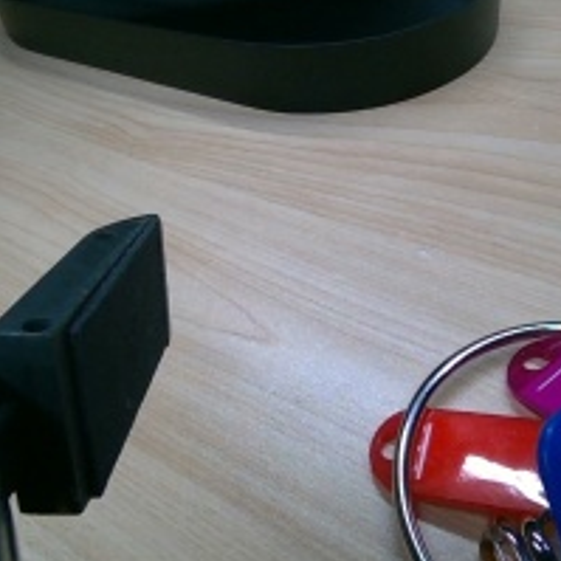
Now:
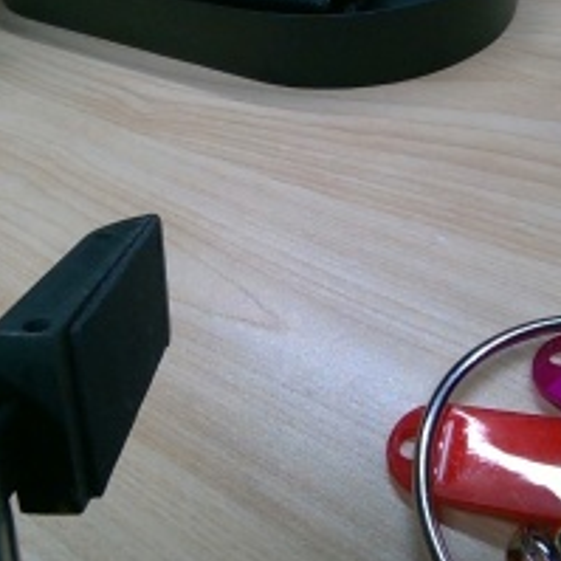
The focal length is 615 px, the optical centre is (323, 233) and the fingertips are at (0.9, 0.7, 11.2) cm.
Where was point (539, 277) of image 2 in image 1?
[516, 288]
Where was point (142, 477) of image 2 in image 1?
[140, 482]
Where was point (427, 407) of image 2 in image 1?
[407, 411]
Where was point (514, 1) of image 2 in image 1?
[494, 26]
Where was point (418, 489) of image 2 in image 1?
[397, 486]
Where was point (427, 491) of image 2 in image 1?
[405, 489]
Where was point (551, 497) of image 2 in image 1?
[521, 492]
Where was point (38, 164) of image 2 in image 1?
[42, 190]
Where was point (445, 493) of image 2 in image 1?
[422, 490]
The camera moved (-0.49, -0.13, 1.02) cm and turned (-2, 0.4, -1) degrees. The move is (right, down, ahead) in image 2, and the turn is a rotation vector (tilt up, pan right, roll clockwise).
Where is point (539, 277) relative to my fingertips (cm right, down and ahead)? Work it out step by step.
Same point in image 1: (516, 288)
Lens distortion: small
Corrected for the turn = (516, 288) rotated by (2, -0.4, 1) degrees = (510, 270)
Disparity in x = 510 − 539 = -29 px
Pixels from centre = 510 − 323 = 187 px
Depth = (focal length × move right − pixels from centre × move ahead) ÷ disparity = (615 × (-0.49) − 187 × 1.02) ÷ (-29) = (-301.35 − 190.74) ÷ (-29) = -492.09 ÷ (-29) = 17.0 cm
Right of the camera = (x − centre x) × depth ÷ focal length = (539 − 323) × 17.0 ÷ 615 = 6.0 cm
Down from the camera = (y − centre y) × depth ÷ focal length = (277 − 233) × 17.0 ÷ 615 = 1.2 cm
Offset = (right, down, depth) − fingertips = (6.0, 1.2, 17.0) − (0.9, 0.7, 11.2) = (5.1, 0.5, 5.8) cm
Between the fingers? no
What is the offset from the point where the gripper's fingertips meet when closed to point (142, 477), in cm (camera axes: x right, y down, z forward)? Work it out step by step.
Same point in image 1: (140, 482)
Lens distortion: small
Corrected for the turn = (140, 482) rotated by (2, -0.4, 1) degrees = (134, 455)
Disparity in y = 455 − 477 = -22 px
Pixels from centre = 455 − 233 = 222 px
Depth = (focal length × move down − pixels from centre × move ahead) ÷ disparity = (615 × (-0.13) − 222 × 1.02) ÷ (-22) = (-79.95 − 226.44) ÷ (-22) = -306.39 ÷ (-22) = 13.9 cm
Right of the camera = (x − centre x) × depth ÷ focal length = (142 − 323) × 13.9 ÷ 615 = -4.1 cm
Down from the camera = (y − centre y) × depth ÷ focal length = (477 − 233) × 13.9 ÷ 615 = 5.5 cm
Offset = (right, down, depth) − fingertips = (-4.1, 5.5, 13.9) − (0.9, 0.7, 11.2) = (-5.0, 4.8, 2.7) cm
Between the fingers? no
